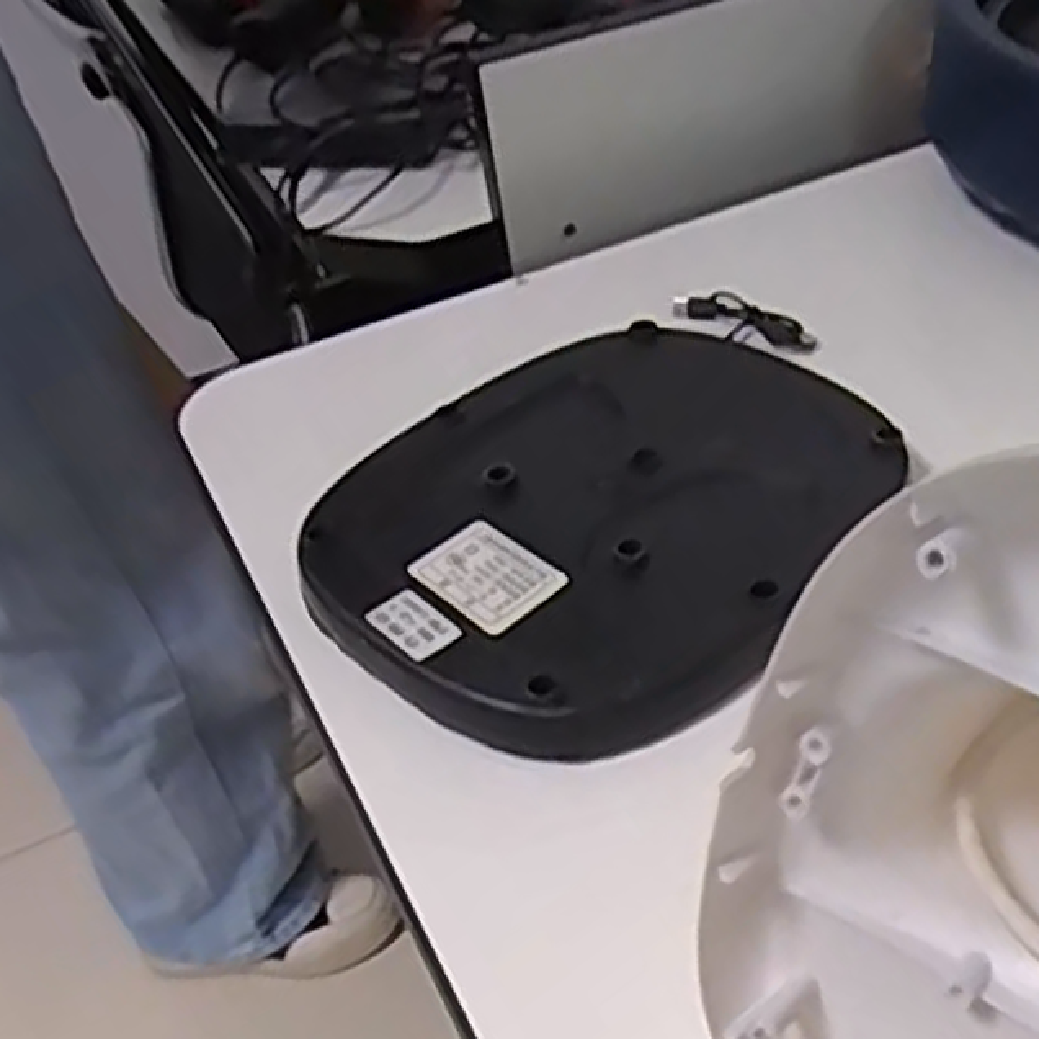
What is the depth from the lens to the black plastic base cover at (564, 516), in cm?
45.9
